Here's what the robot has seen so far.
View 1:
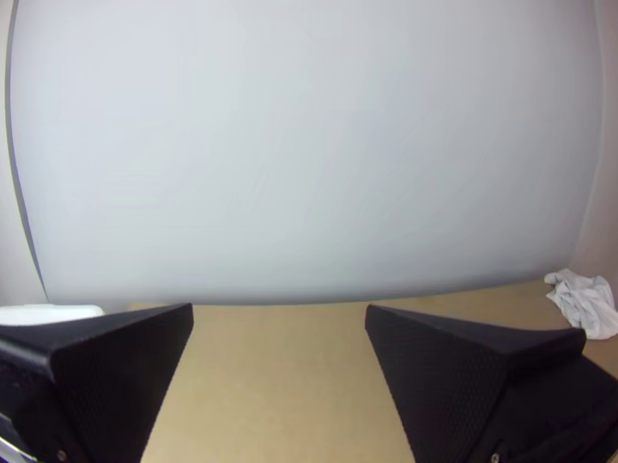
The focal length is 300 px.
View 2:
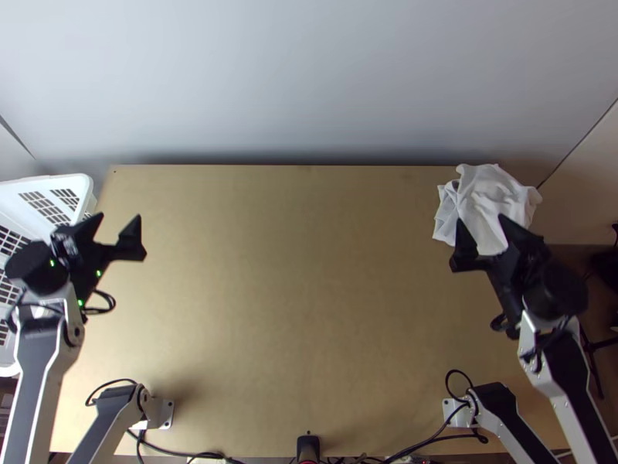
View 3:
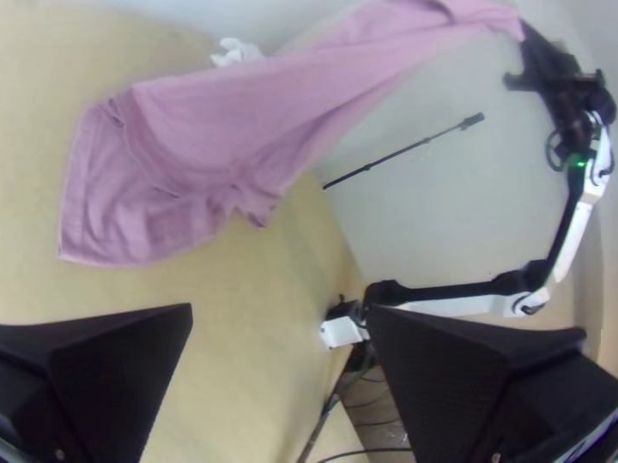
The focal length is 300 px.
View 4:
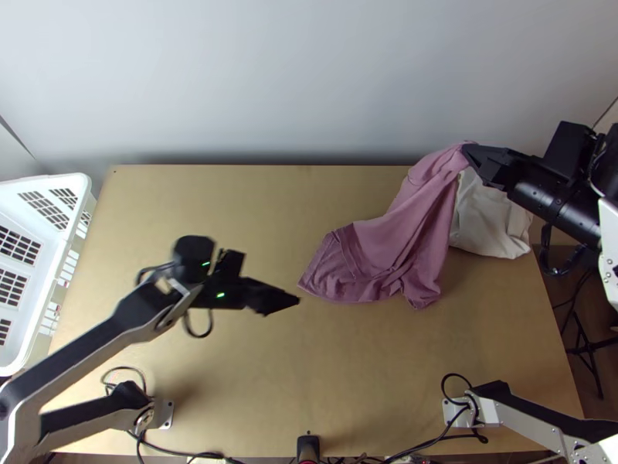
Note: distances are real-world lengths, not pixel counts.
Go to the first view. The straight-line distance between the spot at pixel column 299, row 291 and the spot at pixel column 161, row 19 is 66.4 centimeters.
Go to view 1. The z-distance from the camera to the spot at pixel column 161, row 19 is 41.0 centimeters.
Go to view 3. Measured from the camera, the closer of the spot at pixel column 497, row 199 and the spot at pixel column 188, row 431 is the spot at pixel column 188, row 431.
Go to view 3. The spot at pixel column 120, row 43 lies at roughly 30.6 centimeters from the camera.
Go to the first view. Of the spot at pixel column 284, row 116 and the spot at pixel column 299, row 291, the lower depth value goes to the spot at pixel column 284, row 116.
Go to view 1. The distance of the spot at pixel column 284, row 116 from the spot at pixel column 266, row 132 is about 4.6 centimeters.
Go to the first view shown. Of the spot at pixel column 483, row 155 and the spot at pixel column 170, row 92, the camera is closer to the spot at pixel column 170, row 92.
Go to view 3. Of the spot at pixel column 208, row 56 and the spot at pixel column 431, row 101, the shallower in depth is the spot at pixel column 208, row 56.
